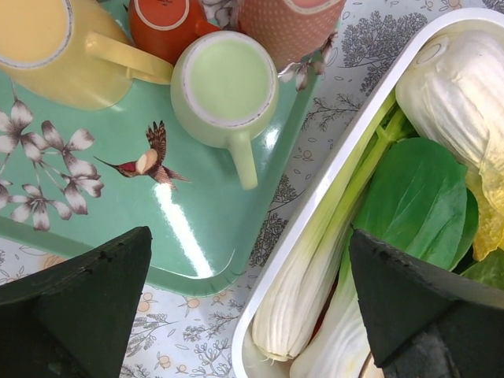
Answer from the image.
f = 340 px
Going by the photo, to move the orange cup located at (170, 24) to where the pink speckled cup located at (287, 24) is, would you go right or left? Right
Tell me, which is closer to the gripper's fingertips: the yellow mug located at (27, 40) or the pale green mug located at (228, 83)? The pale green mug
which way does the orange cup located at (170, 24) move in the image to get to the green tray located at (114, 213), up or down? Down
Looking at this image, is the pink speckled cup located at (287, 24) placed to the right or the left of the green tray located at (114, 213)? Right
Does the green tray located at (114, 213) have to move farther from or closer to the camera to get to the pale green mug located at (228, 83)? Closer
